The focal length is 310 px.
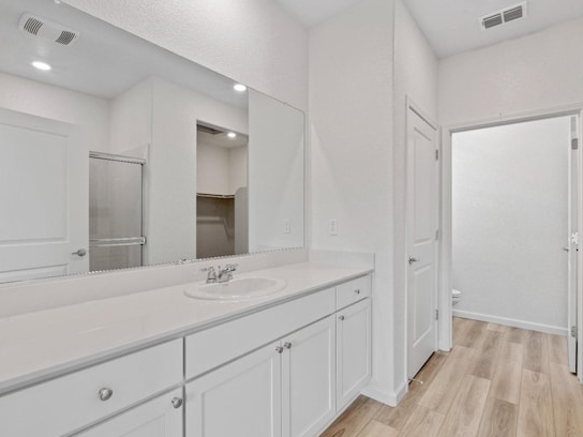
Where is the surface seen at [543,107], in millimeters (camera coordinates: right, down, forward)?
(1903, -836, 2305)

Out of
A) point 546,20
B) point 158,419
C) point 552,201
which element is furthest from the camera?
point 552,201

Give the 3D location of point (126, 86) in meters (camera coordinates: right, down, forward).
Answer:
(-0.75, -0.60, 1.45)

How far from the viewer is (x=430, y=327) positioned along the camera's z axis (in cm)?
264

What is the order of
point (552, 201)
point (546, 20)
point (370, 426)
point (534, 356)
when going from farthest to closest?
point (552, 201) > point (534, 356) > point (546, 20) > point (370, 426)

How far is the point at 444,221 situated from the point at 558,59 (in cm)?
145

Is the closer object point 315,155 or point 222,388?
point 222,388

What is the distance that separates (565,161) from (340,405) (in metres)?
3.20

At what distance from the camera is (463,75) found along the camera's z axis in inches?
105

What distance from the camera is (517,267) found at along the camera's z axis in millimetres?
3297

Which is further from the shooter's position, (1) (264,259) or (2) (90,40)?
(1) (264,259)

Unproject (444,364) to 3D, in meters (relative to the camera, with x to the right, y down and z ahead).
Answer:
(1.25, 1.19, 2.54)

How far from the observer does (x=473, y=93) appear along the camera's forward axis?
2621 millimetres

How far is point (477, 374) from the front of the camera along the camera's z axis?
2.36 meters

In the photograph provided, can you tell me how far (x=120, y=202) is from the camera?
1426 mm

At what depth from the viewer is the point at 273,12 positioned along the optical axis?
2.10m

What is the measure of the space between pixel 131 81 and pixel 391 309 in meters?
1.91

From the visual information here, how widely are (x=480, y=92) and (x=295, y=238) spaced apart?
6.53 ft

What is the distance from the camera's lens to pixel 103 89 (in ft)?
4.50

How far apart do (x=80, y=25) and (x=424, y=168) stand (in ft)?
7.55

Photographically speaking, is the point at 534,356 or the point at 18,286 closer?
the point at 18,286

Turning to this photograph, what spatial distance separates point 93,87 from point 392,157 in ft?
5.31

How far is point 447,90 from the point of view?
109 inches
